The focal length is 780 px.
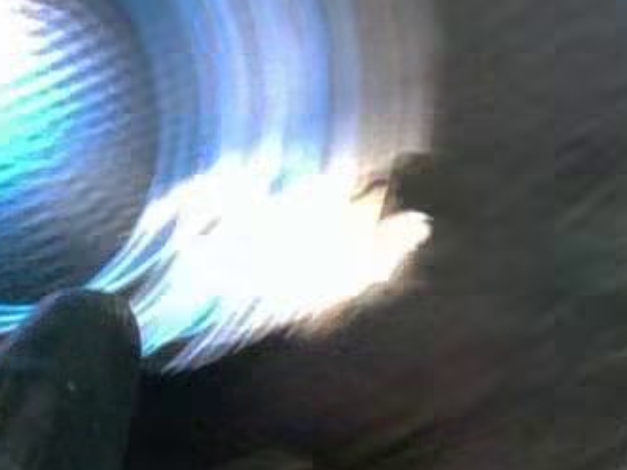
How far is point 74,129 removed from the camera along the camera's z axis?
1.788 ft

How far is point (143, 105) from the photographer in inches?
21.67

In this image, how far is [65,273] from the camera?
1.710 ft

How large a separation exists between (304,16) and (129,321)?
0.432 m

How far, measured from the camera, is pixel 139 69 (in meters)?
0.547

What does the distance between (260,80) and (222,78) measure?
27 millimetres

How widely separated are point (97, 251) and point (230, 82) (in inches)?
5.78

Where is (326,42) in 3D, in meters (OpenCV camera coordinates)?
(0.009, -0.123, 0.497)

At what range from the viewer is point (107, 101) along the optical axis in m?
0.546

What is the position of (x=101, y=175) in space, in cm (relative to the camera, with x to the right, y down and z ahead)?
(-14.9, -4.2, 54.5)

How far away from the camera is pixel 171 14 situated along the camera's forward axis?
1.800 feet

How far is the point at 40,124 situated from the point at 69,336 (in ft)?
1.672

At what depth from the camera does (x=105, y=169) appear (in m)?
0.545

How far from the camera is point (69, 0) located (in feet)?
1.768

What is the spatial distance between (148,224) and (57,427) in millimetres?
491

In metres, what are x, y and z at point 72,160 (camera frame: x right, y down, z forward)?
(-0.168, -0.052, 0.542)

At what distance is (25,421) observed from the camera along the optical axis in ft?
0.202

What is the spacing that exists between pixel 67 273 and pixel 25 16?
18.3cm
